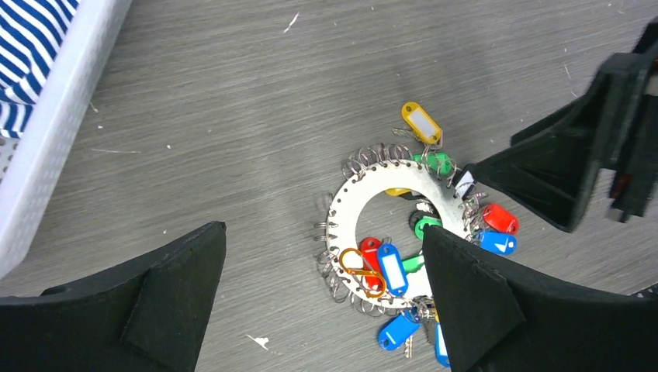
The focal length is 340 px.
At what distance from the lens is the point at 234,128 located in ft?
0.979

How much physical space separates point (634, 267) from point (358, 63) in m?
0.390

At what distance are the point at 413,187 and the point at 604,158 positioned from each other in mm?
160

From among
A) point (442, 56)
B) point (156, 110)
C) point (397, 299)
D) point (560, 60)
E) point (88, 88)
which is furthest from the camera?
point (560, 60)

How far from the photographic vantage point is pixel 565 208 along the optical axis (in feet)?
0.680

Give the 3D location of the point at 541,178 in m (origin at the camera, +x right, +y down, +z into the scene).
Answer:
(0.137, -0.006, 0.215)

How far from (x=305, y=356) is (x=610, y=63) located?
29.9 centimetres

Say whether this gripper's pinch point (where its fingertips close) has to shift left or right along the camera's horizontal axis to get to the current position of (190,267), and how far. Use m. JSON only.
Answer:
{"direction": "left", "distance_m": 0.043}

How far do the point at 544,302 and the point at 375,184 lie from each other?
25.3 cm

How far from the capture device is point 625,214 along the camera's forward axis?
0.187m

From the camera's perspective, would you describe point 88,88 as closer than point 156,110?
Yes

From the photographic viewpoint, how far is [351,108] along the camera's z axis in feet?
1.055

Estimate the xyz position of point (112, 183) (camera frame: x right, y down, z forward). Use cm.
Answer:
(-17.9, -0.4, 27.6)

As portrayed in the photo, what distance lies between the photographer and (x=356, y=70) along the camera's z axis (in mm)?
324

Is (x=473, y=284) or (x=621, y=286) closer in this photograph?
(x=473, y=284)

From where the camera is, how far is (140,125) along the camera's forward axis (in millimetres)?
282

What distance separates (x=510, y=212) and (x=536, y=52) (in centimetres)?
18.1

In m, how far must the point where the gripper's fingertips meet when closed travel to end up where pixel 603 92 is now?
0.153

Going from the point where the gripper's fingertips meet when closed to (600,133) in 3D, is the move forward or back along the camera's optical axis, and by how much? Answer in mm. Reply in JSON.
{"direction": "forward", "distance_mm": 18}

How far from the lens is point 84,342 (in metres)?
0.063

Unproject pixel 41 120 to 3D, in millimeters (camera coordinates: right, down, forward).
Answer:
(-153, -36, 176)

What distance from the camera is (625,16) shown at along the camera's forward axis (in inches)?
15.49

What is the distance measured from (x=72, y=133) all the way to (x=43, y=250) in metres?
0.097

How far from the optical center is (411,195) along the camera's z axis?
12.71 inches

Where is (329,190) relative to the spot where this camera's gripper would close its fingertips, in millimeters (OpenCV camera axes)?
(3, -16, 164)

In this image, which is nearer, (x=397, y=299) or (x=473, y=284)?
(x=473, y=284)

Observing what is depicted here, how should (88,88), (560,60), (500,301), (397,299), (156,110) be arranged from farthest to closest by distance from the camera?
(560,60)
(397,299)
(156,110)
(88,88)
(500,301)
